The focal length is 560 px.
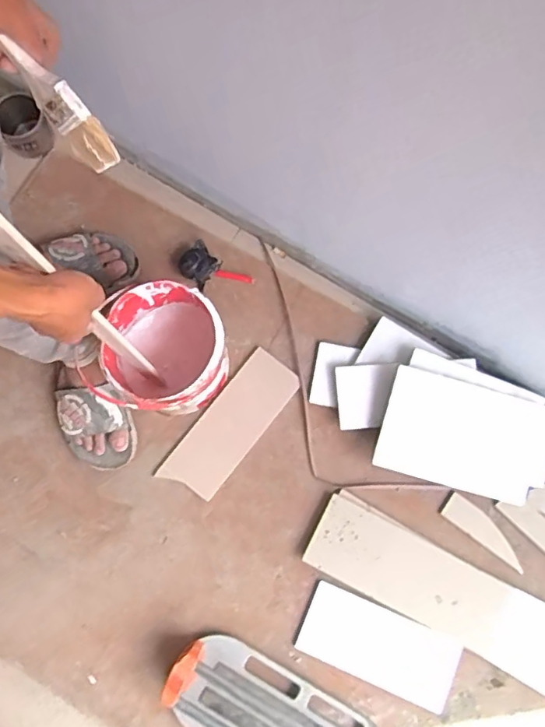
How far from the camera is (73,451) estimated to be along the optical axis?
94.7 centimetres

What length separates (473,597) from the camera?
0.892 meters

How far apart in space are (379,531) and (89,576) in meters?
0.486

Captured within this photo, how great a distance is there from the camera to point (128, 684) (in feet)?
2.881

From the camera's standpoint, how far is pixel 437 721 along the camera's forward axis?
2.845 feet

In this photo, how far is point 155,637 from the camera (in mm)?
897

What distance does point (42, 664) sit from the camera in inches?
35.11

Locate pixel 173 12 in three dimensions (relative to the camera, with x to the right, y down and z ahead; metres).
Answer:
(-0.115, -0.407, 0.645)

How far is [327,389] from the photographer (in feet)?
3.205

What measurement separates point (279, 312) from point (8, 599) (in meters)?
0.666

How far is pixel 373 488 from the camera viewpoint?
937mm

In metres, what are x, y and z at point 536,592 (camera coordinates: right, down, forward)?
(0.422, 0.367, 0.891)

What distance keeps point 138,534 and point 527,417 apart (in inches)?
26.86

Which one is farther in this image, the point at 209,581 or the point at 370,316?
the point at 370,316

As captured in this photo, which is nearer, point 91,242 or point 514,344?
point 514,344

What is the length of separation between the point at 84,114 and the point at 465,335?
66.9cm

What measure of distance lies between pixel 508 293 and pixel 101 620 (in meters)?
0.813

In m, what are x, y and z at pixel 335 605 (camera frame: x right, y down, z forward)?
(0.102, 0.391, 0.898)

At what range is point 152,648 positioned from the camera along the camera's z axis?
891 mm

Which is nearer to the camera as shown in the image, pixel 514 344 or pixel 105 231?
pixel 514 344

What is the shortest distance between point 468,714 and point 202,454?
58.3 centimetres
